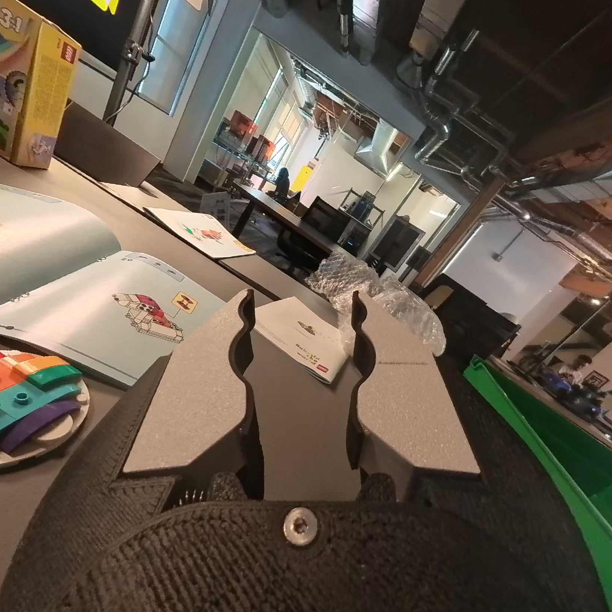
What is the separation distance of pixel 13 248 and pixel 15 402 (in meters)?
0.128

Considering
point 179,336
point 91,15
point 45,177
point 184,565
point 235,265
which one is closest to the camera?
point 184,565

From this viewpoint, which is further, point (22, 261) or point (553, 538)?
point (22, 261)

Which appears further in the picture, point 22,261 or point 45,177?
point 45,177

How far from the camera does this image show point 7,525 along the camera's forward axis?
3.92 inches

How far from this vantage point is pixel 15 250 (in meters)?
0.198

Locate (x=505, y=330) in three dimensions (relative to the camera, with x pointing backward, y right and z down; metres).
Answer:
(-1.787, 1.196, 0.159)

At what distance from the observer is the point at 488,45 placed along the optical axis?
3192mm

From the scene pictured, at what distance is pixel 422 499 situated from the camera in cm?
6.0

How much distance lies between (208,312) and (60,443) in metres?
0.175

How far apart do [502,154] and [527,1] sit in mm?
1602

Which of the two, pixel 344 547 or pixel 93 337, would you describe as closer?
pixel 344 547

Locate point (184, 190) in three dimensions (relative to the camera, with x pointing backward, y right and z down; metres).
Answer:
(-4.577, -1.803, -1.694)

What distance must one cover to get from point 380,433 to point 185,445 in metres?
0.045

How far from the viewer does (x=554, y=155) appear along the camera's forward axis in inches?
150.04

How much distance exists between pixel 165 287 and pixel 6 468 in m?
0.183

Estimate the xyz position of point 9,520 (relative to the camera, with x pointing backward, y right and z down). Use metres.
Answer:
(-0.101, -0.104, 0.076)

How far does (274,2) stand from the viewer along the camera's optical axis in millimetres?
4153

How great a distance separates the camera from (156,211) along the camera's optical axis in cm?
45.4

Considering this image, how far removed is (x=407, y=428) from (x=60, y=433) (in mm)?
145

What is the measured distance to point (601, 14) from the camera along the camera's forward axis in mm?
2168

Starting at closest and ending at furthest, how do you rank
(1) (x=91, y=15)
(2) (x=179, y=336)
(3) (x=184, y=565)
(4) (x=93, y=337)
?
(3) (x=184, y=565), (4) (x=93, y=337), (2) (x=179, y=336), (1) (x=91, y=15)

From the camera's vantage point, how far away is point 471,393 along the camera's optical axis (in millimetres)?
79
